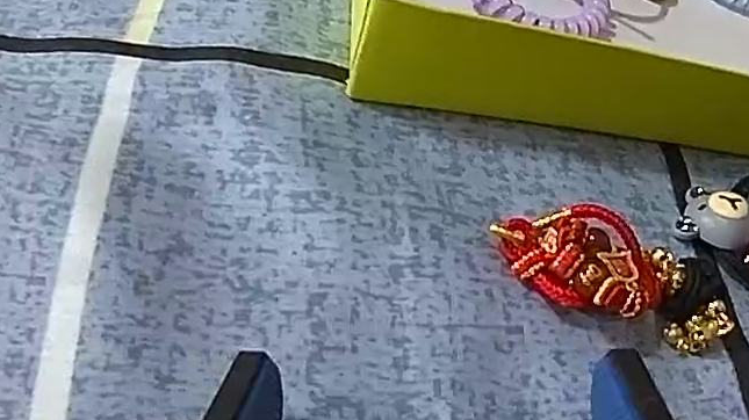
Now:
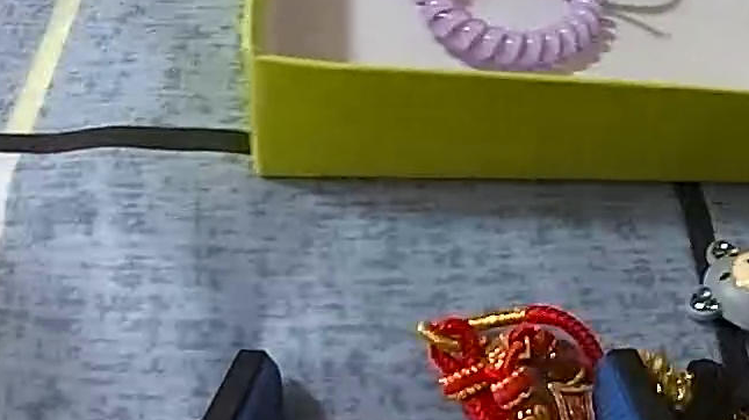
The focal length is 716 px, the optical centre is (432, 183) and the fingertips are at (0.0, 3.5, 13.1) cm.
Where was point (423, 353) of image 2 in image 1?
[485, 234]
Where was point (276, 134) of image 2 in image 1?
[374, 60]
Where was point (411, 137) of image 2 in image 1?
[475, 78]
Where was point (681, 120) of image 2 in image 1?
[675, 91]
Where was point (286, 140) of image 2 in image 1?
[380, 67]
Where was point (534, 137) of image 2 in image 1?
[563, 93]
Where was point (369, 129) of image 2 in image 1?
[446, 66]
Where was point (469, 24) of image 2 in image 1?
[510, 8]
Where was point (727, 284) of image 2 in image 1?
[704, 213]
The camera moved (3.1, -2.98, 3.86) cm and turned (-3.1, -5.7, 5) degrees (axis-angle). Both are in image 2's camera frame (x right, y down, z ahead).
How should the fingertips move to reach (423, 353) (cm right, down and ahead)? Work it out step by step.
Same point in image 1: (485, 234)
Lens distortion: small
Corrected for the turn = (485, 234) rotated by (3.1, 5.7, -5) degrees = (560, 188)
Shift in y = 188 - 353 = -165 px
Pixels from centre = 188 - 183 = 5 px
Depth = (focal length * move down - pixels from centre * move ahead) / shift = (716 * (-2.98) - 5 * 3.86) / (-165) = (-2133.68 - 19.3) / (-165) = -2152.98 / (-165) = 13.0 cm
Right of the camera = (x - centre x) * depth / focal length = (423 - 432) * 13.0 / 716 = -0.2 cm
Down from the camera = (y - centre y) * depth / focal length = (353 - 183) * 13.0 / 716 = 3.1 cm
Offset = (right, down, depth) - fingertips = (-0.2, 3.1, 13.0) - (0.0, 3.5, 13.1) = (-0.2, -0.4, -0.1) cm
Between the fingers? yes
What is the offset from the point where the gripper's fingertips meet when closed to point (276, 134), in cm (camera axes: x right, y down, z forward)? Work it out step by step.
Same point in image 1: (374, 60)
Lens distortion: small
Corrected for the turn = (374, 60) rotated by (3.1, 5.7, -5) degrees = (433, 23)
Shift in x = 433 - 276 = 157 px
Pixels from centre = 433 - 432 = 1 px
Depth = (focal length * move right - pixels from centre * move ahead) / shift = (716 * 3.1 - 1 * 3.86) / 157 = (2219.6 - 3.86) / 157 = 2215.74 / 157 = 14.1 cm
Right of the camera = (x - centre x) * depth / focal length = (276 - 432) * 14.1 / 716 = -3.1 cm
Down from the camera = (y - centre y) * depth / focal length = (134 - 183) * 14.1 / 716 = -1.0 cm
Offset = (right, down, depth) - fingertips = (-3.1, -1.0, 14.1) - (0.0, 3.5, 13.1) = (-3.1, -4.5, 1.0) cm
Between the fingers? no
